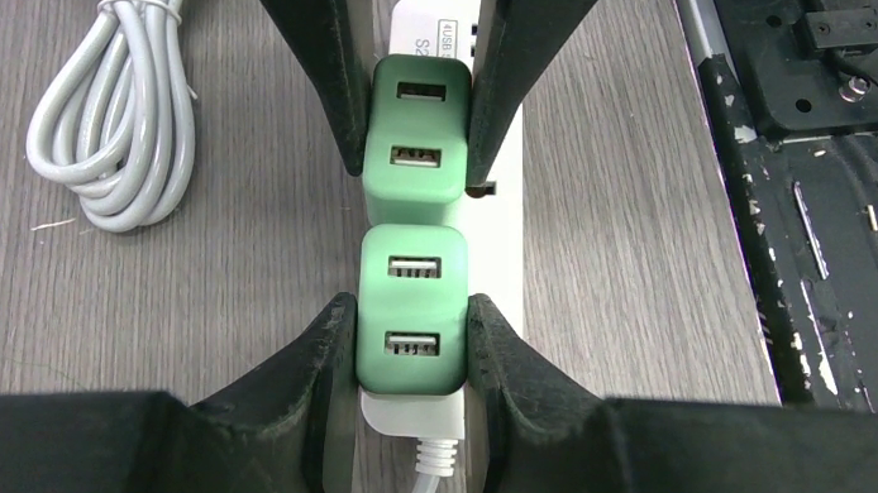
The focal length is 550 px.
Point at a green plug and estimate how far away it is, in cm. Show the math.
Location: (413, 267)
Opposite edges: (410, 393), (414, 225)
Span in pixels = √((414 - 410)² + (393 - 225)²) = 168 px
Actual span ≈ 3.9 cm
Depth = focal length · actual span / span in pixels = 550 · 3.9 / 168 = 12.8 cm
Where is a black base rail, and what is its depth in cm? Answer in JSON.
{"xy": [817, 125], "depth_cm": 21.2}
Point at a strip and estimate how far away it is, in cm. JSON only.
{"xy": [499, 252], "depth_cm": 17.6}
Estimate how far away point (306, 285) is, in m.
0.205
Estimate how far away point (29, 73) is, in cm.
23.2
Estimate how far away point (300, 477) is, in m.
0.063
